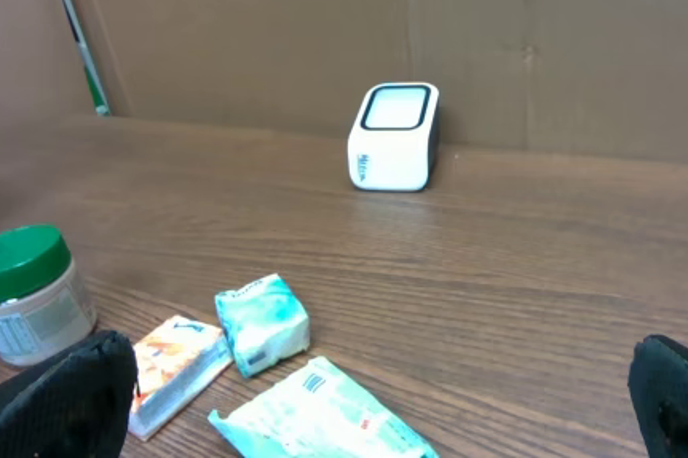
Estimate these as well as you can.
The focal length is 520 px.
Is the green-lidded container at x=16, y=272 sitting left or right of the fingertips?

left

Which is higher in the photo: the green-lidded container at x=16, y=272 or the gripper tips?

the green-lidded container at x=16, y=272

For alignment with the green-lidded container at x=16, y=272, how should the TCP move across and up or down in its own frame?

251 millimeters left, 136 millimeters down

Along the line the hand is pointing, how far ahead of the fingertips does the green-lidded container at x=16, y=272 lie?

approx. 212 millimeters

